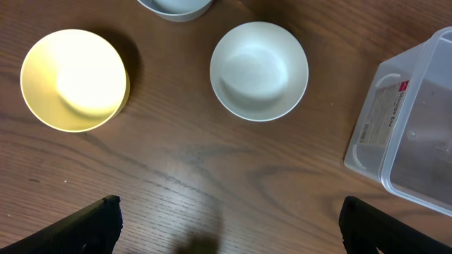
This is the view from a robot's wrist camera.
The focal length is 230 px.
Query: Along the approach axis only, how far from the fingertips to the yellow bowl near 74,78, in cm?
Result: 23.0 centimeters along the approach axis.
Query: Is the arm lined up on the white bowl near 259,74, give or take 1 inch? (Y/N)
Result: N.
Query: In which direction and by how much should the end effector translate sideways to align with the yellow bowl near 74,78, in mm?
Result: Around 204 millimeters to the left.
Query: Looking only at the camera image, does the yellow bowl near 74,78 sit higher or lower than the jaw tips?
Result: In the camera image, the yellow bowl near 74,78 appears higher than the jaw tips.
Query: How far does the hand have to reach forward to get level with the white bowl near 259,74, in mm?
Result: 249 millimeters or so.
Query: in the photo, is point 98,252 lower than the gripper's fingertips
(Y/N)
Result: Y.
